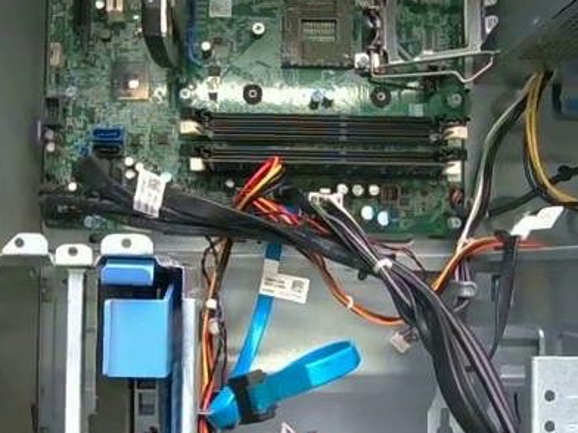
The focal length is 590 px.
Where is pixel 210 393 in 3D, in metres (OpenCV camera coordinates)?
(-0.036, 0.082, 0.265)

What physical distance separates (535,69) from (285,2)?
0.147 metres

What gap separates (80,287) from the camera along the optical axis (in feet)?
0.633

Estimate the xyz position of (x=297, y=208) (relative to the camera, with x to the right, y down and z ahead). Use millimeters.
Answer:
(4, -4, 296)

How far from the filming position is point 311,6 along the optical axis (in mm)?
349

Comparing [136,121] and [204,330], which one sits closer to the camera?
[204,330]

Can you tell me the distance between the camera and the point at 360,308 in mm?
335

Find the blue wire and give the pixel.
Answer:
(289, 376)

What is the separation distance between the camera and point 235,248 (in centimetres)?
34.7

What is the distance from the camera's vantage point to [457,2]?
14.04 inches

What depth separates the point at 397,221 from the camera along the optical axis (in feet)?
1.133

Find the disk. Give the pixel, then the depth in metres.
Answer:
(136,323), 0.191 metres

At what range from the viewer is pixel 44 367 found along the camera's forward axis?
13.07 inches

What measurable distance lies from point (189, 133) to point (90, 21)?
0.092 meters

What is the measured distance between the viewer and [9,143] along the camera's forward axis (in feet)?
0.910

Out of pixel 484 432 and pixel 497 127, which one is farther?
pixel 497 127

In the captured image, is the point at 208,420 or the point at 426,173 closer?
the point at 208,420

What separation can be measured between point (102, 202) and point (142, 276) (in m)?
0.098

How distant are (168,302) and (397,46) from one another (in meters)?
0.222
